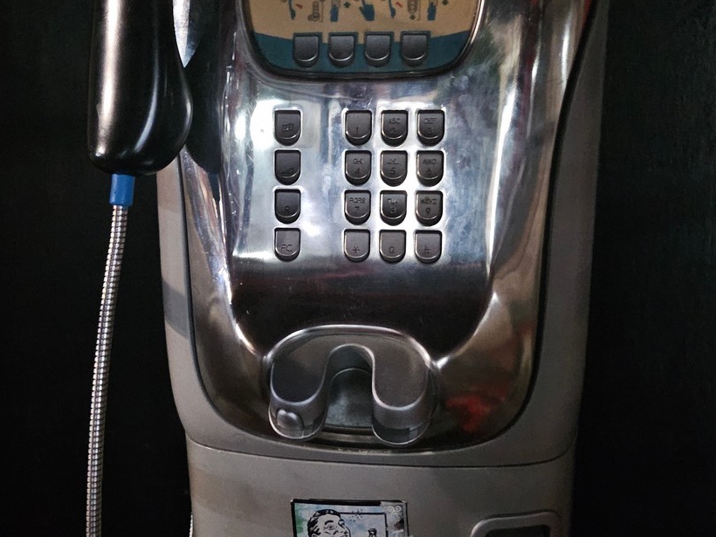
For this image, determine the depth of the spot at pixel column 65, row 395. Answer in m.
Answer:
0.819
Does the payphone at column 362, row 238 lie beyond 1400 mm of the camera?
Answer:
Nope.
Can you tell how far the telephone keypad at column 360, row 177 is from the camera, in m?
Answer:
0.573
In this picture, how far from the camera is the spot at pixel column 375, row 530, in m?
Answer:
0.627
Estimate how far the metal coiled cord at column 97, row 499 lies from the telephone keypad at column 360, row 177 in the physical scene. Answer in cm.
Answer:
24.5
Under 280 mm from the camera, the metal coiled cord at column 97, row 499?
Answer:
Nope.
